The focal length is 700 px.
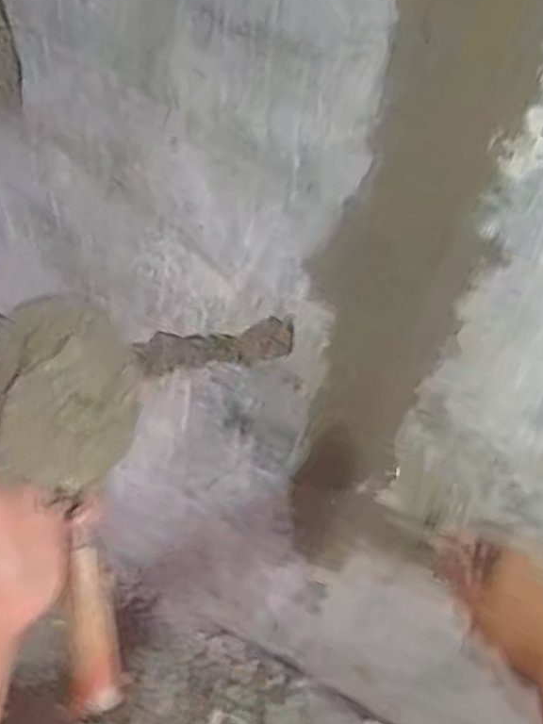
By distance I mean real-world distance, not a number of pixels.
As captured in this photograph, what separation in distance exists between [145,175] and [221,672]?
3.533 feet

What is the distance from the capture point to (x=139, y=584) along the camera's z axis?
1486 millimetres

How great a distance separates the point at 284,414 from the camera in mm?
837

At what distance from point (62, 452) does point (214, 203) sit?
31.5cm

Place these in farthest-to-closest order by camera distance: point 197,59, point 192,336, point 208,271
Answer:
point 192,336, point 208,271, point 197,59

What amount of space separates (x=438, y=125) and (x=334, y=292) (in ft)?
0.647

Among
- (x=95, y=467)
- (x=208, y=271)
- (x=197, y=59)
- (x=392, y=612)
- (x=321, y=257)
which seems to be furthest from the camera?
(x=392, y=612)

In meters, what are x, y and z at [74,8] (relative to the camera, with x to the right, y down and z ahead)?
(-0.168, -0.304, 0.572)

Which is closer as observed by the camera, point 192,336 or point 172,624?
point 192,336

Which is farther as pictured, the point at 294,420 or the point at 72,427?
the point at 294,420

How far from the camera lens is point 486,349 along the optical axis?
0.631 m

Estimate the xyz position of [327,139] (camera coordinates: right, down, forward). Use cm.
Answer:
(4.5, -17.9, 55.6)

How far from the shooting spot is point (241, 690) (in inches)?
54.83

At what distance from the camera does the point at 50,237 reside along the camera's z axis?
82.2 cm

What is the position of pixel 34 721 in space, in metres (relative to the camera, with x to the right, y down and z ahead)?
(-0.441, 0.666, 1.309)

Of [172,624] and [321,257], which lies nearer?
[321,257]

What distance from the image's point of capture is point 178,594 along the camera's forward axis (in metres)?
1.446

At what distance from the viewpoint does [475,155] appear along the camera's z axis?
1.670 ft

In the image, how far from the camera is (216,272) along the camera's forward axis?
729 mm

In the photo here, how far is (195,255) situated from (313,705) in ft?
3.447

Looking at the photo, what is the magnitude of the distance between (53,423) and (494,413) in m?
0.420

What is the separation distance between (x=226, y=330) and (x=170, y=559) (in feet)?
2.618

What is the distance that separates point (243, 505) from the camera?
1.088 metres
